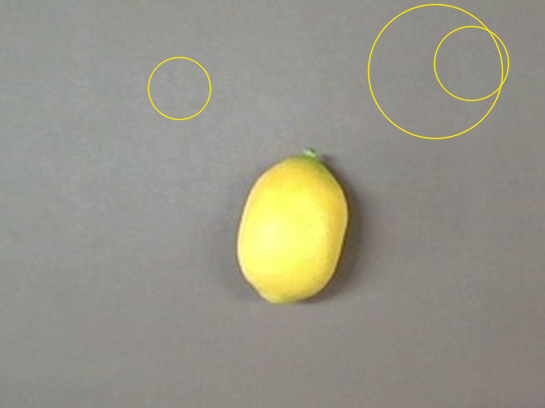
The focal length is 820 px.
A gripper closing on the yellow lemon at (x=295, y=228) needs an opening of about 61 millimeters.
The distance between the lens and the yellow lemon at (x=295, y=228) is 467 millimeters.
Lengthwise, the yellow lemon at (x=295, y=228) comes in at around 93 millimeters.
